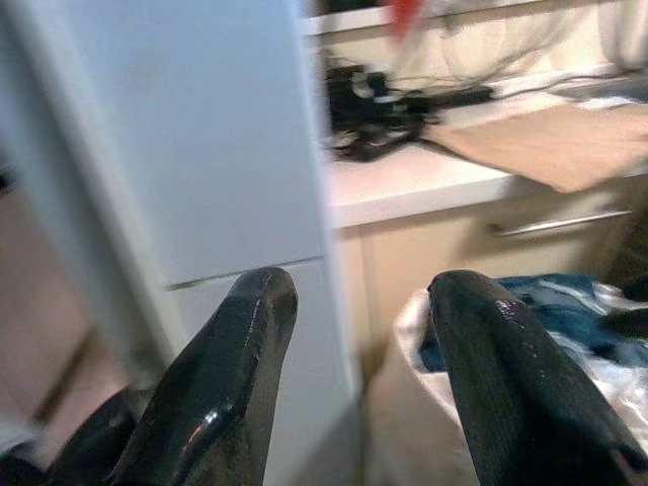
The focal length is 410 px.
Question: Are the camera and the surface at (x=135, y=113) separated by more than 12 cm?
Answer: yep

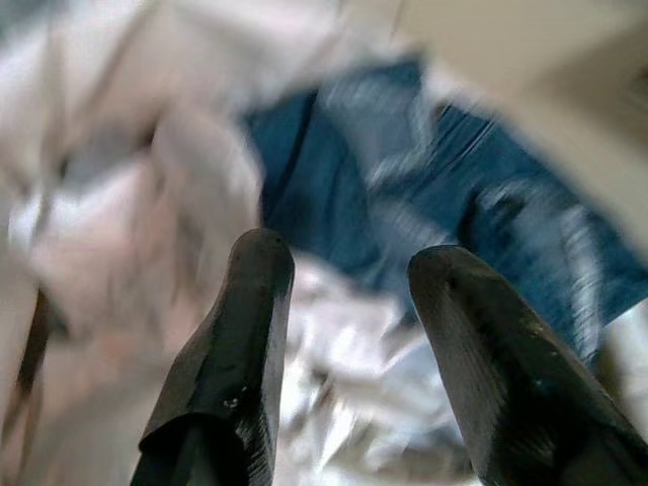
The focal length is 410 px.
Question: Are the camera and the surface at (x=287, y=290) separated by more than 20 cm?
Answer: nope

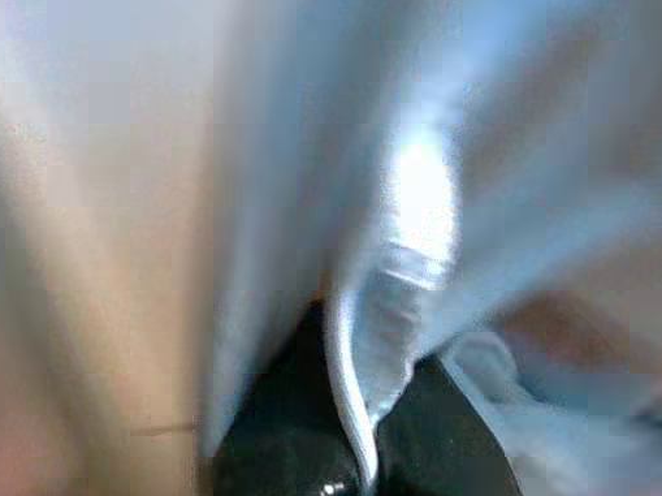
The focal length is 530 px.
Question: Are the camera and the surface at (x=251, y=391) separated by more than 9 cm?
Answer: nope

